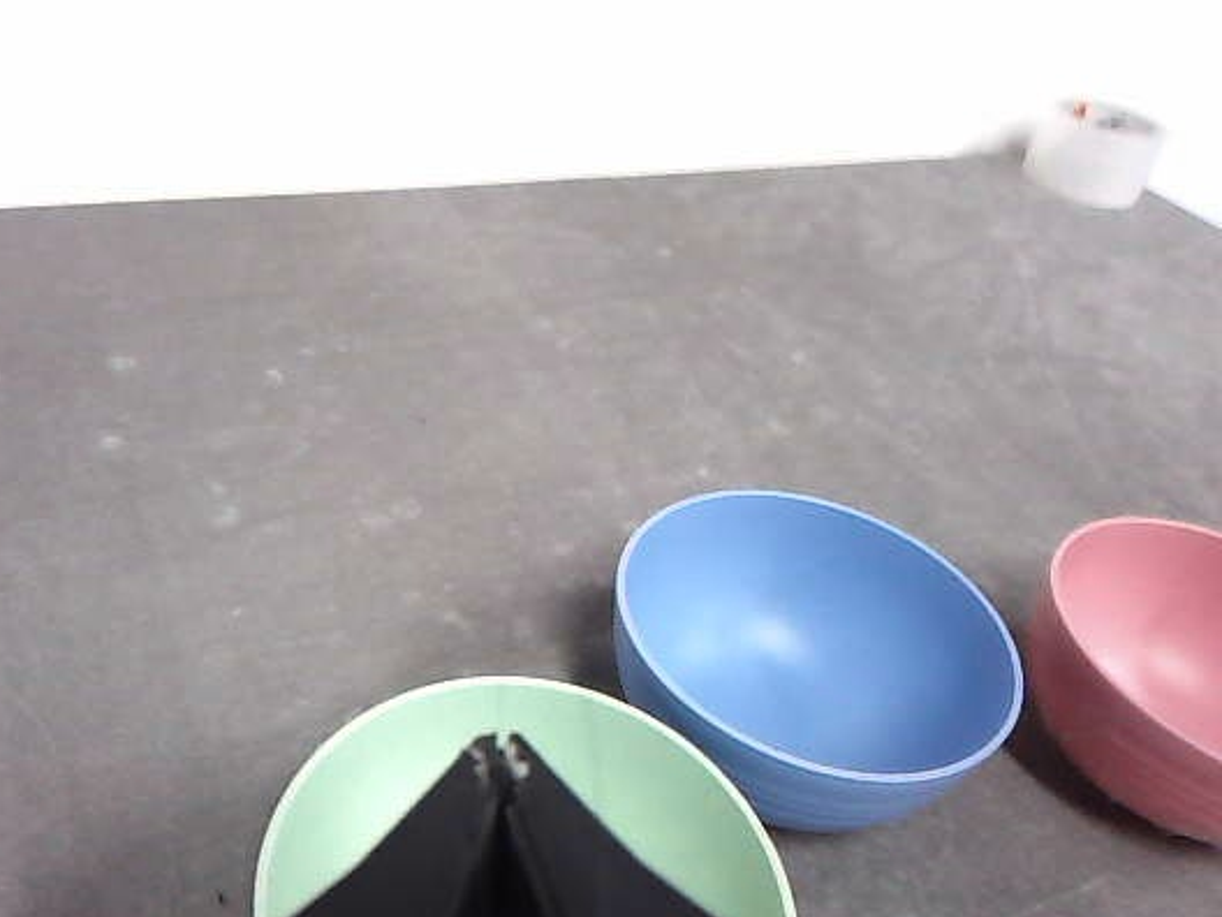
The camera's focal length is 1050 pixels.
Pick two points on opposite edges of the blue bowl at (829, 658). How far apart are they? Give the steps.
True span: about 15.1 cm
Edges: (657, 514), (958, 779)
Span in pixels = sqrt((958 - 657)^2 + (779 - 514)^2) = 401 px
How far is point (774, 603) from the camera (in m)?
0.470
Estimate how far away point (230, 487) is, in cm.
52.6
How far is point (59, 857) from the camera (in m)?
0.366
